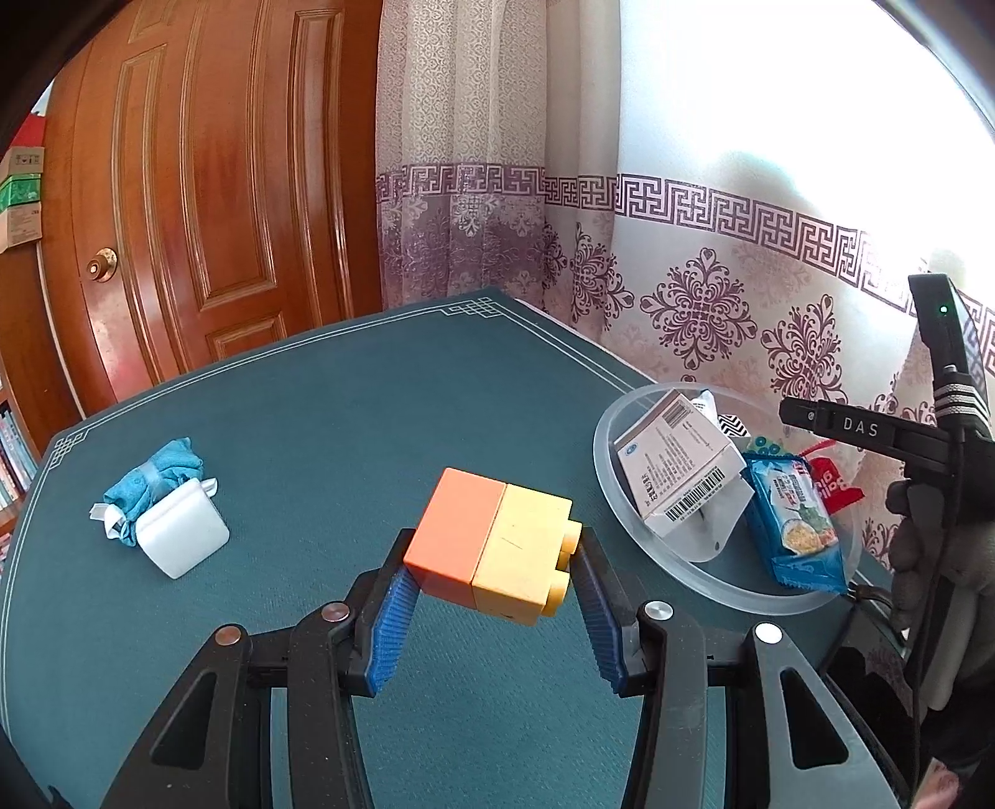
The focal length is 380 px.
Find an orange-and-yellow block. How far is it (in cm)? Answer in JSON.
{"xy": [492, 546], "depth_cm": 9.6}
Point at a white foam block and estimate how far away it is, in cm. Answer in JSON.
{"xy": [181, 529], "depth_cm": 17.2}
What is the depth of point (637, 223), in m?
0.338
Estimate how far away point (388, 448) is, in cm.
29.1
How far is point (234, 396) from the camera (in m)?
0.343
